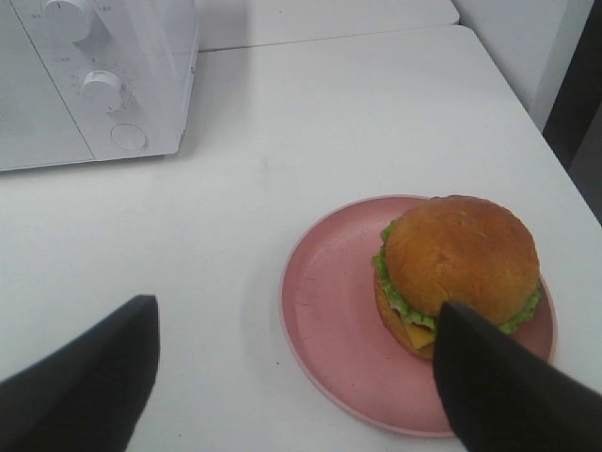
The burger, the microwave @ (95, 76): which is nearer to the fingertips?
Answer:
The burger.
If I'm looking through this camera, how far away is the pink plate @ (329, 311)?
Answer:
38.9 centimetres.
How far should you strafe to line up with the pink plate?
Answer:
Right by 2.8 centimetres.
